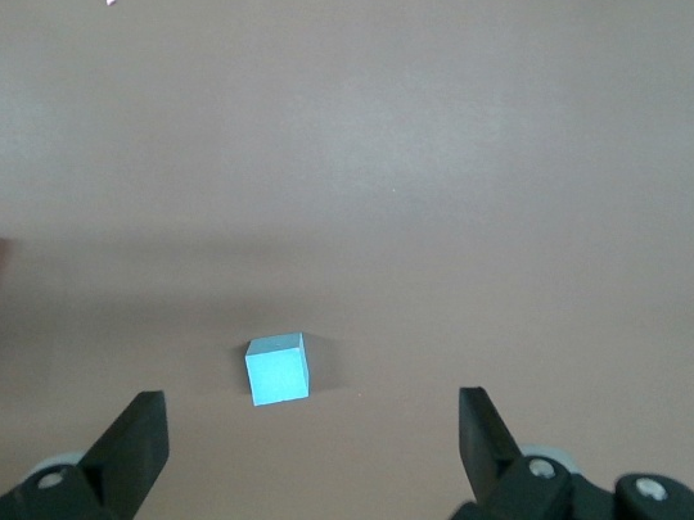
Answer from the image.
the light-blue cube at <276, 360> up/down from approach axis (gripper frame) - 0.146 metres down
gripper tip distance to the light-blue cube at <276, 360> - 0.403 metres
